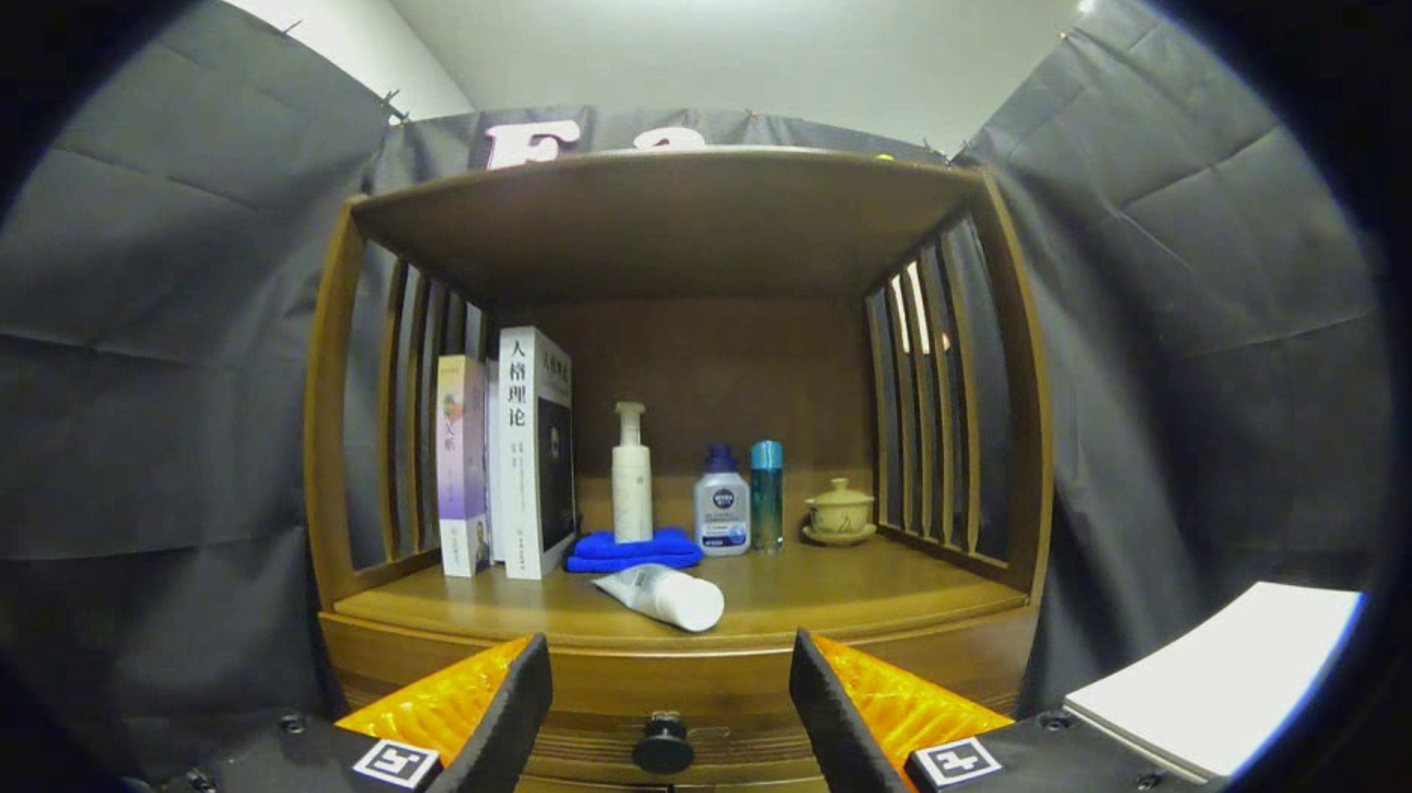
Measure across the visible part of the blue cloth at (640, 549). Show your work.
Actual span ≈ 12.9 cm
Opposite edges: (570, 553), (699, 547)
Apparent span = √((699 − 570)² + (553 − 547)²) = 129 px
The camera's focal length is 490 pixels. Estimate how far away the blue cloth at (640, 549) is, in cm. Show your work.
Depth = focal length × actual span / apparent span = 490 × 12.9 / 129 = 49.0 cm
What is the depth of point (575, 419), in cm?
63.9
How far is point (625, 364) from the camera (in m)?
0.644
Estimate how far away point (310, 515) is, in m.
0.294
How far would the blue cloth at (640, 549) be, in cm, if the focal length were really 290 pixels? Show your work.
Depth = focal length × actual span / apparent span = 290 × 12.9 / 129 = 29.0 cm
